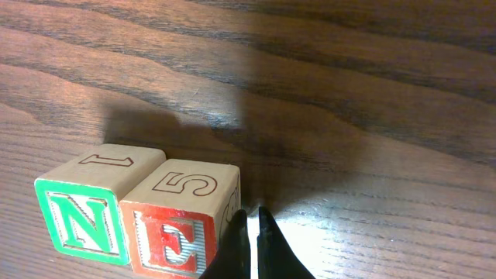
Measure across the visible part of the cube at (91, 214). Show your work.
True size ≈ 4.1 cm
Endpoints: (83, 257), (105, 144)
Apparent size = sqrt((105 - 83)^2 + (257 - 144)^2) = 115 px
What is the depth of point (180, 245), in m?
0.076
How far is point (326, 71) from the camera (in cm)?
7.8
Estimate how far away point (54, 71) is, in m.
0.099
